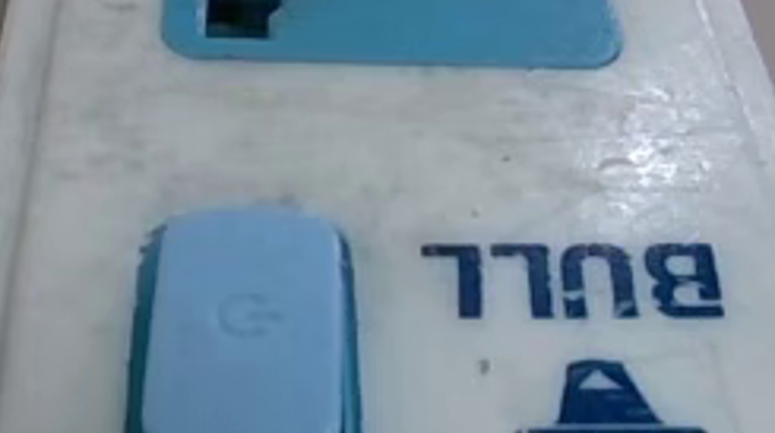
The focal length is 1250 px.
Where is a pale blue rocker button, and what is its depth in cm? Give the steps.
Position in the image: (245, 368)
Endpoints: (147, 358), (349, 358)
Size in the image = 349 - 147 = 202 px
Physical size ≈ 1.1 cm
Depth = focal length × physical size / size in the image = 1250 × 1.1 / 202 = 6.8 cm
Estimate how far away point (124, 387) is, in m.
0.07
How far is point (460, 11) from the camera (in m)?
0.09
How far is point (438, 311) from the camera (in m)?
0.07
